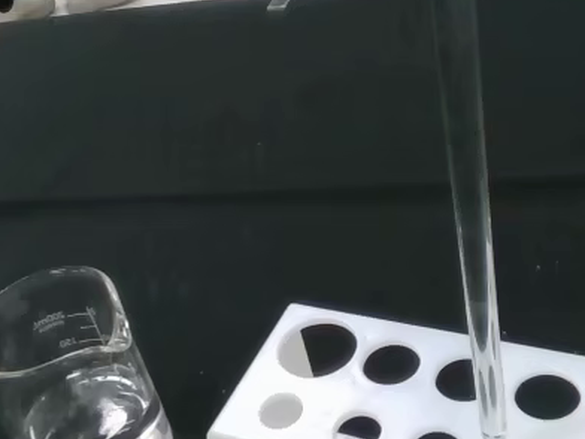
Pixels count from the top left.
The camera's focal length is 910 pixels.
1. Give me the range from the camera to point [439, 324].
18.9 inches.
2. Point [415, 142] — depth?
24.5 inches.
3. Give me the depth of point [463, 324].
18.8 inches.
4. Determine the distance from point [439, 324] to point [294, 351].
5.2 inches.
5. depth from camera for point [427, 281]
20.1 inches.
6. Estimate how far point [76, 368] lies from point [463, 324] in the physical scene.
8.0 inches.
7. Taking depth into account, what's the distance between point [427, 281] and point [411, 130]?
6.3 inches.
